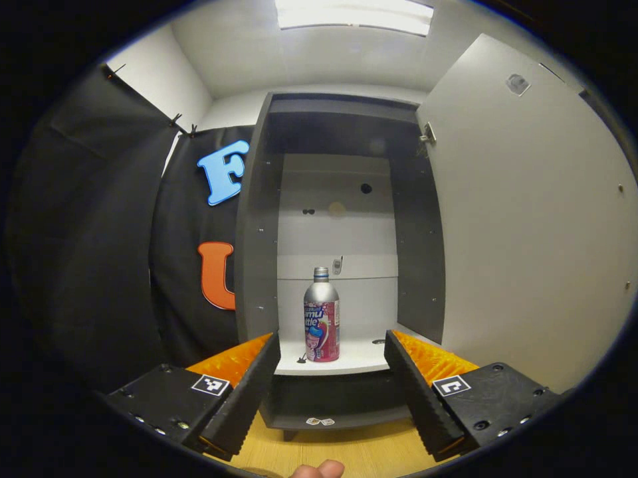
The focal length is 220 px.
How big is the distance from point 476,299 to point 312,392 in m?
0.475

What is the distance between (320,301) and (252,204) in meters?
0.211

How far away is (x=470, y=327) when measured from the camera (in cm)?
23.7

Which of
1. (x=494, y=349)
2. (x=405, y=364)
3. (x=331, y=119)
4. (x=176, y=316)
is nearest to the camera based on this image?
(x=405, y=364)

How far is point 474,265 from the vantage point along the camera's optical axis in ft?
0.827

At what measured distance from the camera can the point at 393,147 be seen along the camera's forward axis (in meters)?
0.543

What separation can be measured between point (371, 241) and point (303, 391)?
515mm

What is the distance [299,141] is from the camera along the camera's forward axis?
542 millimetres

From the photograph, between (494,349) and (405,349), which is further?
(494,349)

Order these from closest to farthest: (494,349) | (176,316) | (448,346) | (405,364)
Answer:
(405,364) < (494,349) < (448,346) < (176,316)

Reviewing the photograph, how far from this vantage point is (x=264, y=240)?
0.431 m

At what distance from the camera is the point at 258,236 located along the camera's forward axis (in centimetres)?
38.3

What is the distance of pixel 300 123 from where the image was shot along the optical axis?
0.447 meters

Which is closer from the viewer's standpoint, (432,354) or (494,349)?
(432,354)

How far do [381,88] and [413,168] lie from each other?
1.698 meters

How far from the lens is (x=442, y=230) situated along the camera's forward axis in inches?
13.32

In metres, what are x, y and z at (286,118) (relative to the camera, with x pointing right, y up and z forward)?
(-0.084, 0.317, 0.418)

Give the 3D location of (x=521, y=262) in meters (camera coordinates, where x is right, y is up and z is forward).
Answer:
(0.237, -0.032, 0.164)

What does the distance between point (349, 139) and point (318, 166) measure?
141 mm

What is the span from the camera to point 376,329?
0.509 m

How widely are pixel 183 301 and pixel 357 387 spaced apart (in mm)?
713

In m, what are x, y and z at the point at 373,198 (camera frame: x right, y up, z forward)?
(0.161, 0.136, 0.605)

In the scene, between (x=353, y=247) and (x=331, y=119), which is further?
(x=353, y=247)
